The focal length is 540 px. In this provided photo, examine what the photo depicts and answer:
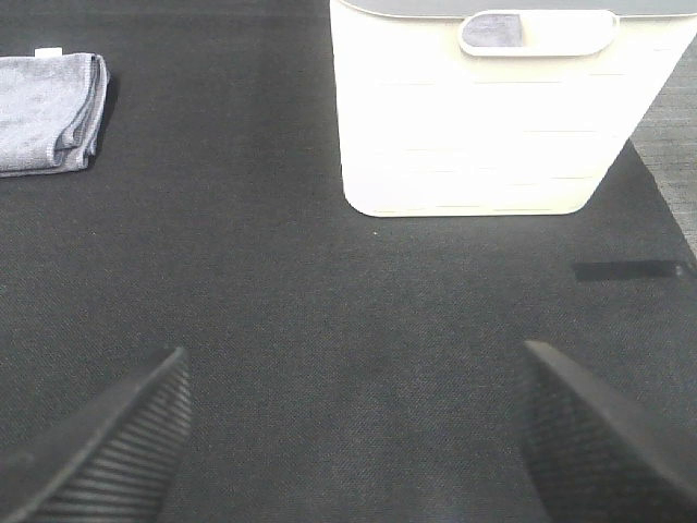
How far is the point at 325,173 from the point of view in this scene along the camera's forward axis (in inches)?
19.96

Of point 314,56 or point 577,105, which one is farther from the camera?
point 314,56

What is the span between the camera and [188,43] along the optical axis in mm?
635

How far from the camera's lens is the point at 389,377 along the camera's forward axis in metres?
0.381

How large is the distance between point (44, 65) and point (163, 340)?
0.349 m

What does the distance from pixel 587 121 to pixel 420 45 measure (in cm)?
13.8

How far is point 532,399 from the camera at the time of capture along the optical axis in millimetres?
111

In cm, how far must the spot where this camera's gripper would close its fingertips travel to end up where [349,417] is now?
25.7

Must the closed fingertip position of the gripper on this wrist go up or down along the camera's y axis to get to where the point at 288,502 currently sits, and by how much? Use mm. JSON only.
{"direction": "down", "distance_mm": 125}

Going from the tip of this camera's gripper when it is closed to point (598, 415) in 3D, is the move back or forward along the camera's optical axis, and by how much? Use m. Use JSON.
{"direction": "back", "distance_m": 0.034}

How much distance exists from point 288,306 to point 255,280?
1.44 inches

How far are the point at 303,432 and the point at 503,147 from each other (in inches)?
9.61

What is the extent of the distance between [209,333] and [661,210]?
39.7 cm

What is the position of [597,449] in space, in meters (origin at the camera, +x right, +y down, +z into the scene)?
(0.039, 0.033, 0.087)

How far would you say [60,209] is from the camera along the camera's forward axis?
473mm

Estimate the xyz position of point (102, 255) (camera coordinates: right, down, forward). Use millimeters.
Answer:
(-198, 10, 443)

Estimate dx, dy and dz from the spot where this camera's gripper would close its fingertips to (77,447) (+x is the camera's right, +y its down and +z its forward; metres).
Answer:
(-0.039, -0.002, -0.042)

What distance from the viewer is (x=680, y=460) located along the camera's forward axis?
0.240 feet

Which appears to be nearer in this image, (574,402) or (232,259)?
(574,402)

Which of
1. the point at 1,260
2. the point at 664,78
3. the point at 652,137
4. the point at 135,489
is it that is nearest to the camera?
the point at 135,489

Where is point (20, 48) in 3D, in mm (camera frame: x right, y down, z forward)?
(-370, -219, 620)

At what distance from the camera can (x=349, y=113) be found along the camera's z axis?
38.2 centimetres

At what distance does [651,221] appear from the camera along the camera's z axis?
1.558 ft

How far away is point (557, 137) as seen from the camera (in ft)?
1.293

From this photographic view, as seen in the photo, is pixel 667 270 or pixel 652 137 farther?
pixel 652 137

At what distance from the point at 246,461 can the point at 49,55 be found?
0.510 m

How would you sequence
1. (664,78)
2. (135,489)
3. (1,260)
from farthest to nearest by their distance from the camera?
(1,260), (664,78), (135,489)
